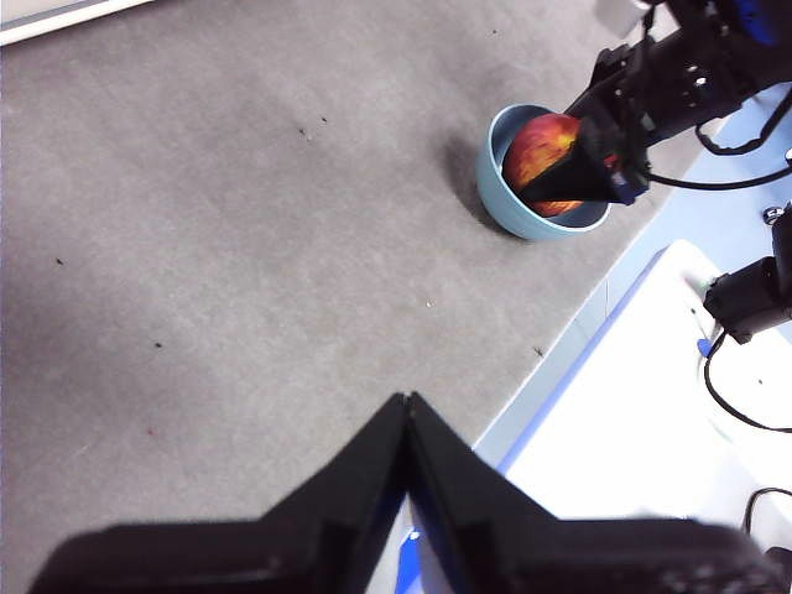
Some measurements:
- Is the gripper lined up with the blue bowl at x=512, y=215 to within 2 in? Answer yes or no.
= No.
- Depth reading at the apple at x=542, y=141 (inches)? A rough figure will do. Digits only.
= 17
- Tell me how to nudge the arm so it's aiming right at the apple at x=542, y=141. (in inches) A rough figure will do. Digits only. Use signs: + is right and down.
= (4, -1)
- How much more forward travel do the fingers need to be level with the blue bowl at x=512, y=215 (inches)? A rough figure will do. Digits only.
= 13
